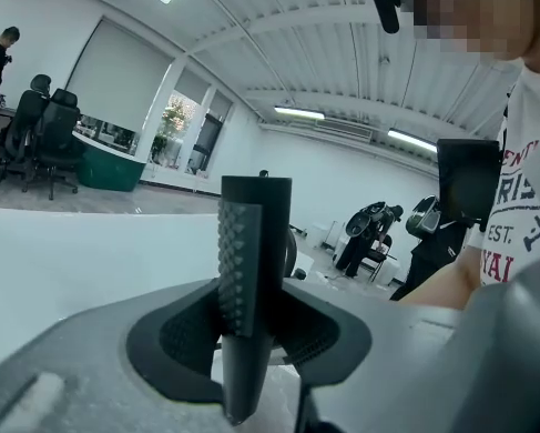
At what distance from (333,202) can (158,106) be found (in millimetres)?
4263

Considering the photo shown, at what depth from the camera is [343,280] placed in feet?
8.131

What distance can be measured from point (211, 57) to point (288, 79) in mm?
1593

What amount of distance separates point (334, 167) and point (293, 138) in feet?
4.435

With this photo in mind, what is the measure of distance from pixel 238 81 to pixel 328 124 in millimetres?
2270

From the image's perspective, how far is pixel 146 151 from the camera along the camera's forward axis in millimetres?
2453

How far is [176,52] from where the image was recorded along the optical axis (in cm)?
191.0

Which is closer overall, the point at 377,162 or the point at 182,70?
the point at 182,70

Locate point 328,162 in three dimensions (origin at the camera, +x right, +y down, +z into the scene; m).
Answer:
(1.464, -1.286, 3.928)

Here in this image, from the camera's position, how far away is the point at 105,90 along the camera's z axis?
1433 millimetres

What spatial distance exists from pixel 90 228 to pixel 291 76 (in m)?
3.431

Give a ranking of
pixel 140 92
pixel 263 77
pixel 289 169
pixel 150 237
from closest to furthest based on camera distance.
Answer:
pixel 150 237, pixel 140 92, pixel 263 77, pixel 289 169

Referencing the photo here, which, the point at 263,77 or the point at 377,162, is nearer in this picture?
the point at 263,77

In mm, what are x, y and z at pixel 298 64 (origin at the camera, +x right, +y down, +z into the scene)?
(553, -2383, 2068)

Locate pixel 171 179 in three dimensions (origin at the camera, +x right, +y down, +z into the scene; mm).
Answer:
(-2083, -768, 3095)

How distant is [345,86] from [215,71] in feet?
8.325

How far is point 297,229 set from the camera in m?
4.320

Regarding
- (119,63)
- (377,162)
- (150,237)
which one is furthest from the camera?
(377,162)

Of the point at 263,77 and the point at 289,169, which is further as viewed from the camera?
the point at 289,169

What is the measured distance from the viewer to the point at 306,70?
2.153 metres

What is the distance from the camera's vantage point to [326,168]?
3958 millimetres

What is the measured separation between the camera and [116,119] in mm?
1840

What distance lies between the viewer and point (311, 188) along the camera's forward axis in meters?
4.147
